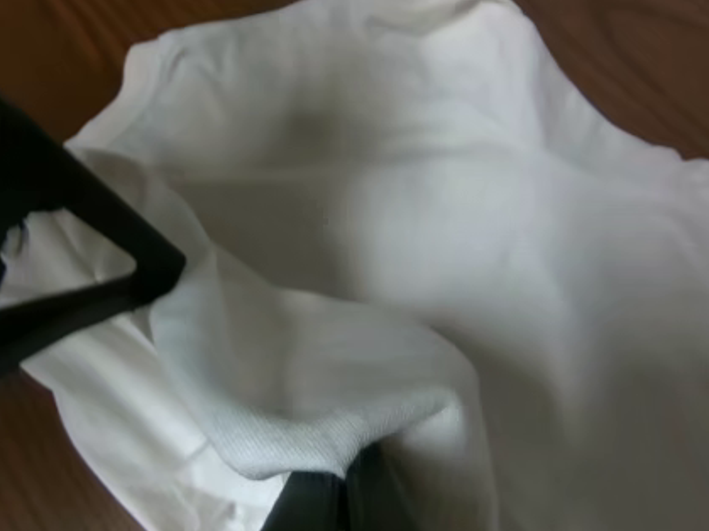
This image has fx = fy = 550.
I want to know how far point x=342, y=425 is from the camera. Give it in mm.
approx. 83 millimetres
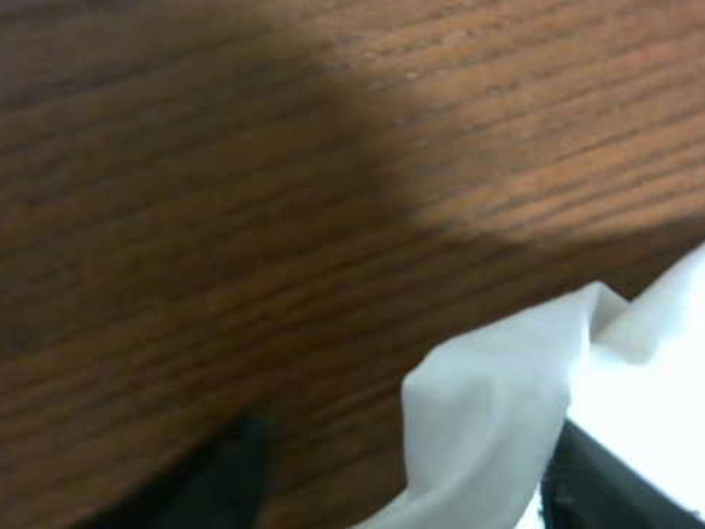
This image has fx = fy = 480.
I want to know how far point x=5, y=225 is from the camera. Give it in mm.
approx. 95 millimetres
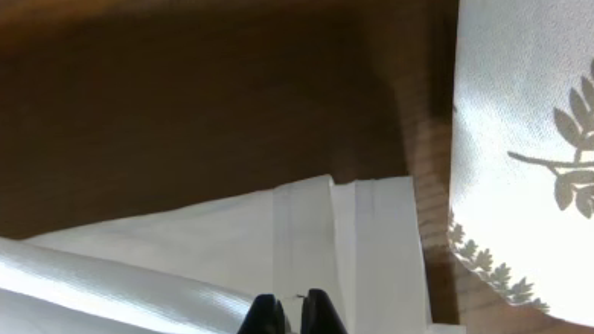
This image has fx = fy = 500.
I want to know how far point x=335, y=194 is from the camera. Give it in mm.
approx. 190 millimetres
